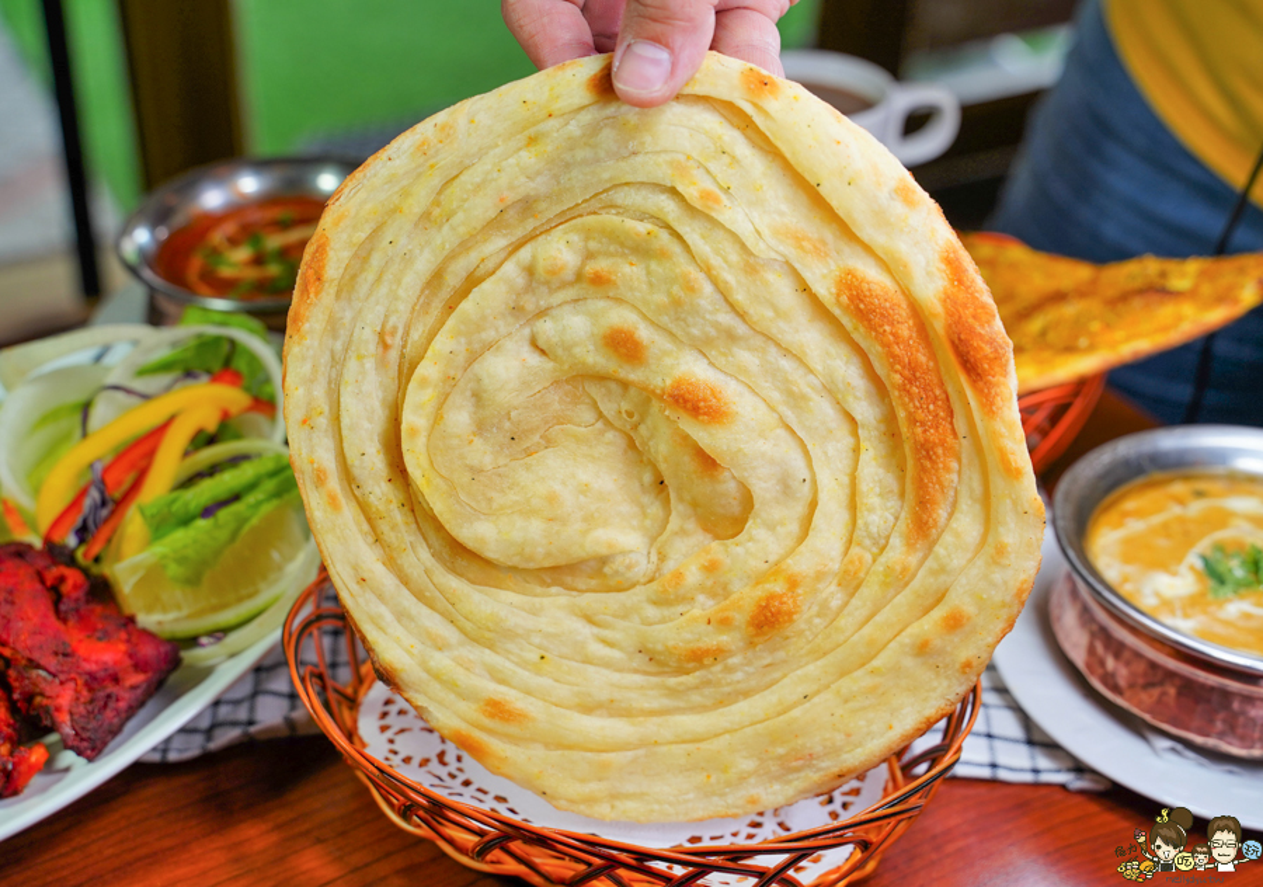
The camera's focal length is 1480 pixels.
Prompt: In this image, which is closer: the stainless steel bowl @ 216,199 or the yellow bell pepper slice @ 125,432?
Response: the yellow bell pepper slice

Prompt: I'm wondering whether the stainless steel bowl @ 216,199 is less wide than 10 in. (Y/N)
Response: Y

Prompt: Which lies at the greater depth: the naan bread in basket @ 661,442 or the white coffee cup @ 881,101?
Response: the white coffee cup

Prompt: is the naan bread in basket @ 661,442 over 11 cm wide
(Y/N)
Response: Y

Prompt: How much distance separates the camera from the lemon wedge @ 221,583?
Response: 48.4 cm

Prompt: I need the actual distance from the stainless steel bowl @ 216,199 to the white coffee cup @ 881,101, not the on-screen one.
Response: 32.8 cm

